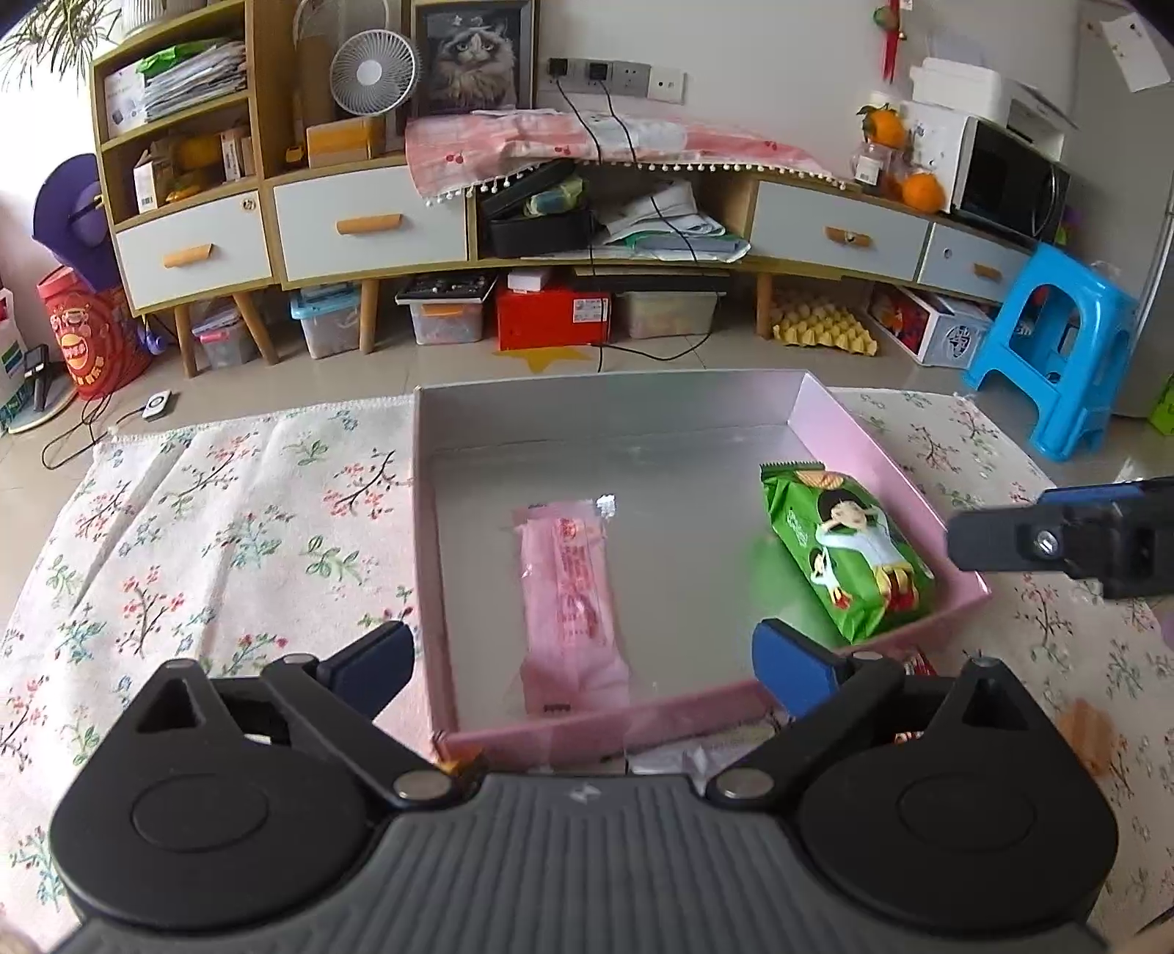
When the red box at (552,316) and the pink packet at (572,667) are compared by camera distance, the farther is the red box.
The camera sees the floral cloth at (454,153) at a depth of 79.8 cm.
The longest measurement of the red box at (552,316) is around 22.5 cm.
